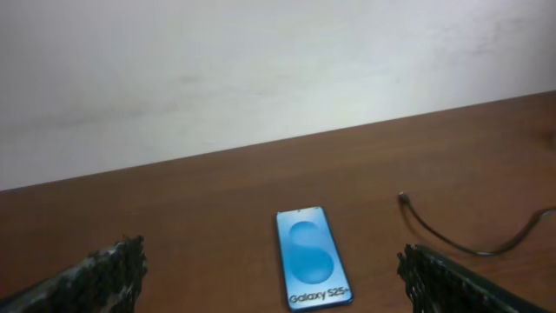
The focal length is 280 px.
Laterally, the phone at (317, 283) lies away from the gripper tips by 4.7 centimeters right.
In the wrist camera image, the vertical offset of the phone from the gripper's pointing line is 21.2 centimeters down.
